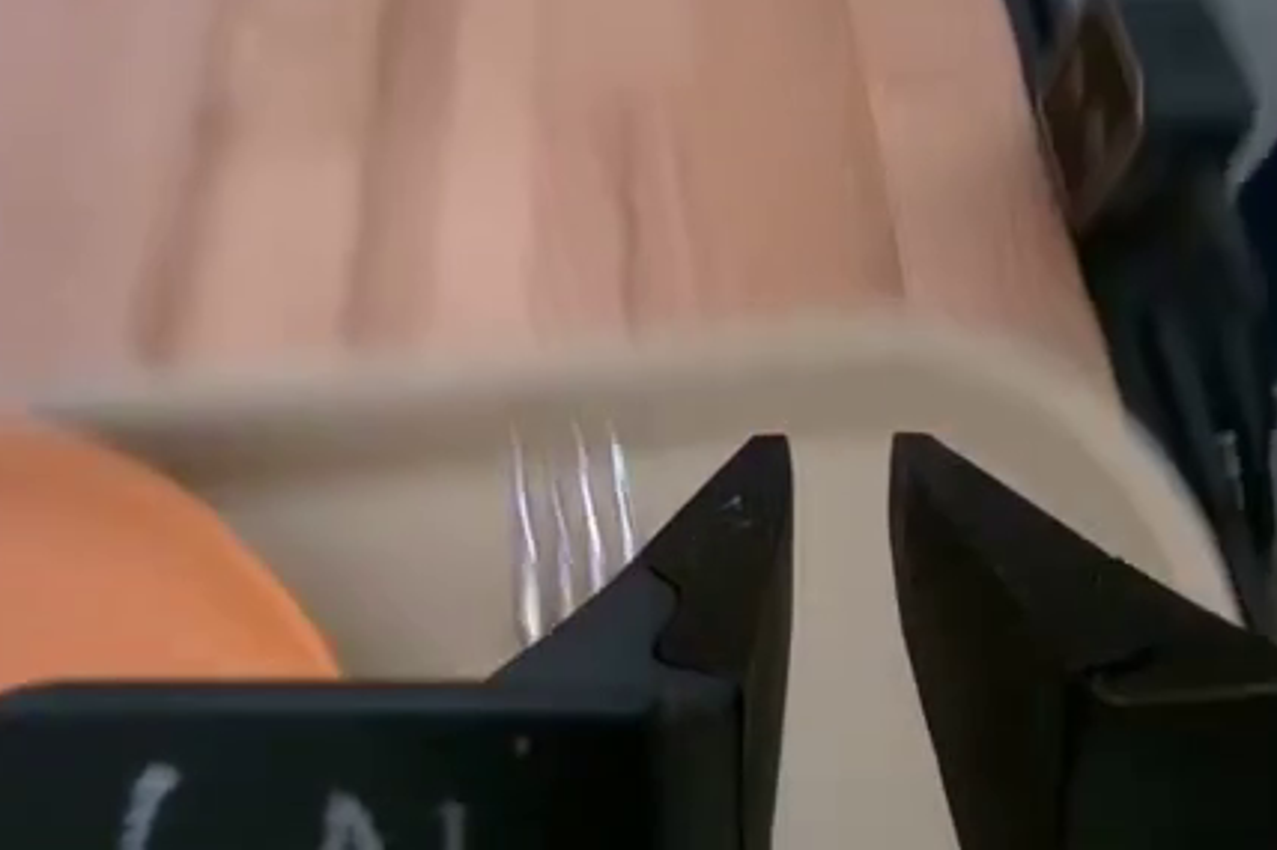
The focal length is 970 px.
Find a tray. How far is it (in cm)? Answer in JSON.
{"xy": [347, 460], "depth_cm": 21.6}
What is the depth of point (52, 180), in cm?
25.5
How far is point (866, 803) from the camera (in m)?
0.182
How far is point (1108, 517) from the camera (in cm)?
18.7
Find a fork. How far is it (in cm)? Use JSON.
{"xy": [574, 547], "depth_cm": 20.8}
